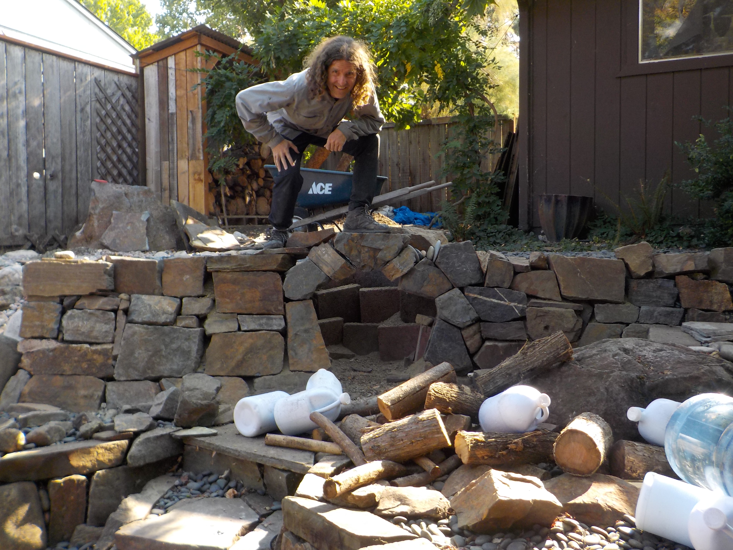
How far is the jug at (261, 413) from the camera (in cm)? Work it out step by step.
Edges: (239, 432), (288, 394)
Physical size ≈ 25.4 cm
Size in pixels = √((288 - 239)² + (432 - 394)²) = 62 px
Focal length ≈ 630 px
Distance from the camera = focal length × physical size / size in pixels = 630 × 25.4 / 62 = 258.1 cm
